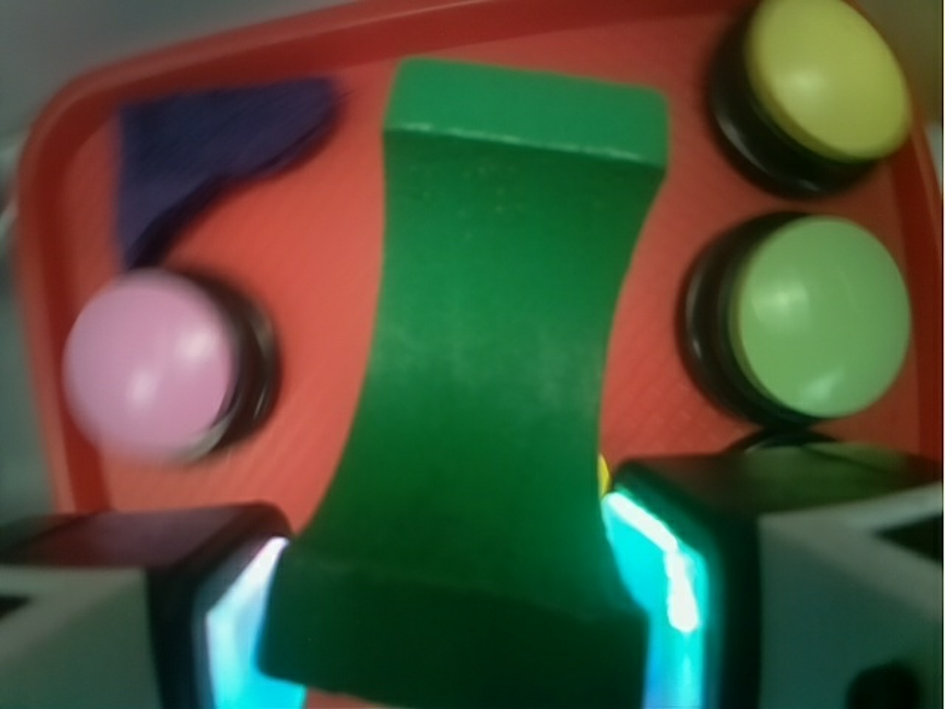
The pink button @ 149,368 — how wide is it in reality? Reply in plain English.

I'd say 8.4 cm.

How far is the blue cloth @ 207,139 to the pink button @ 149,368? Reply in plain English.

The distance is about 9.9 cm.

